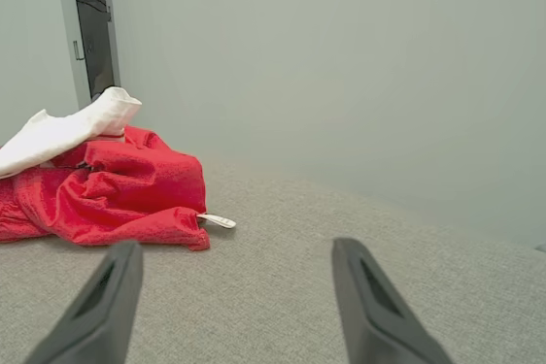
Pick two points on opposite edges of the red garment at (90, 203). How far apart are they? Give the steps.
True size ≈ 9.6 cm
Endpoints: (88, 245), (93, 141)
Size in the image = √((93 − 88)² + (245 − 141)²) = 104 px
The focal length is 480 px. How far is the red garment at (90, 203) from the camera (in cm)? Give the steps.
Depth = focal length × true size / size in the image = 480 × 9.6 / 104 = 44.3 cm
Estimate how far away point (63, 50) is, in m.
0.923
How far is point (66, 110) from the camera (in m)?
0.967
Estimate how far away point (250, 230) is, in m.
0.436
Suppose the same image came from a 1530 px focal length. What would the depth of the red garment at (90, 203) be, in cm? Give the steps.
Depth = focal length × true size / size in the image = 1530 × 9.6 / 104 = 141.2 cm
